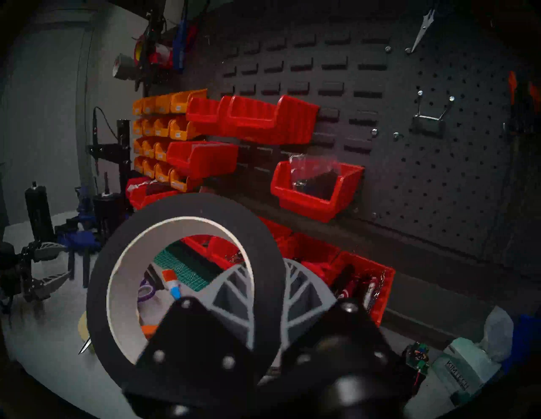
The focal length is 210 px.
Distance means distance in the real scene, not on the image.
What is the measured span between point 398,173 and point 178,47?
0.599m

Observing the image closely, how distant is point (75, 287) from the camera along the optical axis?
393 millimetres

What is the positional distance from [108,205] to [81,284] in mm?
207

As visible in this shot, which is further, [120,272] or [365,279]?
[365,279]

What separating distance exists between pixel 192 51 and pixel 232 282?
29.90 inches

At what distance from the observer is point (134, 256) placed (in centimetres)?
11.2

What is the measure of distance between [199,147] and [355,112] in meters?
0.327

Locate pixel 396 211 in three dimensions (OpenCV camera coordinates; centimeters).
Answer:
(24.0, 0.8, 36.2)

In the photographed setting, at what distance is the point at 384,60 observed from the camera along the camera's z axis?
12.45 inches

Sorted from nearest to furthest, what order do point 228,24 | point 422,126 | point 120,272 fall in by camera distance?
1. point 120,272
2. point 422,126
3. point 228,24

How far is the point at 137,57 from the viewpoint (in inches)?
24.27

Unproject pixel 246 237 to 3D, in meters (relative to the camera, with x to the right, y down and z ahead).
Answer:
(-0.011, 0.015, 0.107)

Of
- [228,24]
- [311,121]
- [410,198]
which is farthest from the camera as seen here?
[228,24]

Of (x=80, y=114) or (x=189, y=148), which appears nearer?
(x=189, y=148)

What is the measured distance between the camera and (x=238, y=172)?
56.9 centimetres

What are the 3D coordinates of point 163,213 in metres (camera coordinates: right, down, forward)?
(-0.059, 0.003, 0.114)

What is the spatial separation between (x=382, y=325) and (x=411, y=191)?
302mm

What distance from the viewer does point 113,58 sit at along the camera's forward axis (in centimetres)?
124.3

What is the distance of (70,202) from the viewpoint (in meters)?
1.779

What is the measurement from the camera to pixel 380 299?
0.285 meters

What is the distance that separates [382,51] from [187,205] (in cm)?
42.4

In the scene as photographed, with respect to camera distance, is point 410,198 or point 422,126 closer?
point 422,126

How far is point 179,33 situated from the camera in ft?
1.492
